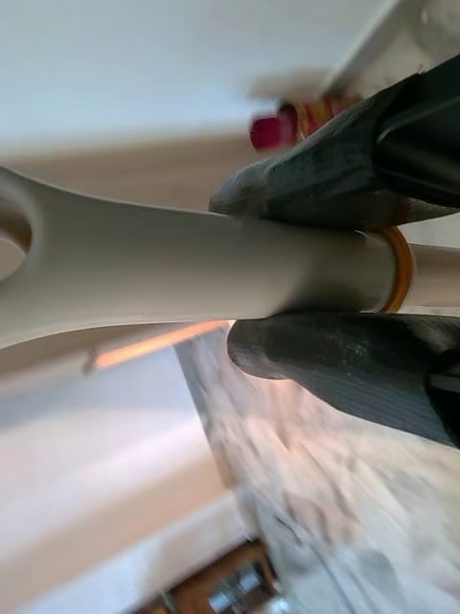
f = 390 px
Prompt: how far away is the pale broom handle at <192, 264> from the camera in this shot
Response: 66 mm.

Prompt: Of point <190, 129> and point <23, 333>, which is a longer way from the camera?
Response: Point <190, 129>.

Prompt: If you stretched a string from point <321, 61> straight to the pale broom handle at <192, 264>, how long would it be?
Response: 963 mm.

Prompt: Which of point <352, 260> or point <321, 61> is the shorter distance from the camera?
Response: Point <352, 260>.

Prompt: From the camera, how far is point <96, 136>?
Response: 834 mm.

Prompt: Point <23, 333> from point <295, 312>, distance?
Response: 48 mm.

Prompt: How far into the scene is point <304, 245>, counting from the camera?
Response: 76 mm.

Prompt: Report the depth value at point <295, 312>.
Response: 77 mm.

